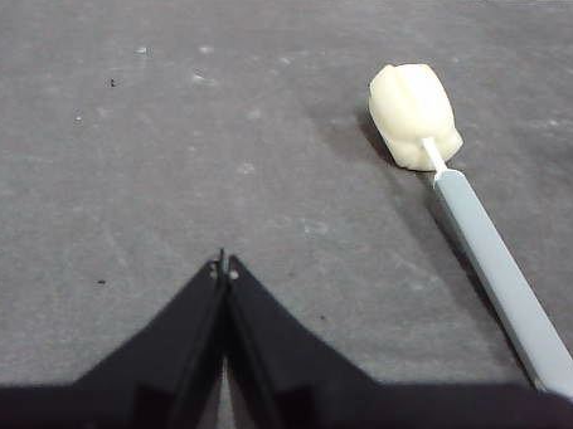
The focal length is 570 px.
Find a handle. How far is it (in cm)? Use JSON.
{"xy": [550, 366], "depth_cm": 25.1}
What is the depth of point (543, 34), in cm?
68.7
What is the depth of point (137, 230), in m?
0.330
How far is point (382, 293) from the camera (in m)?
0.297
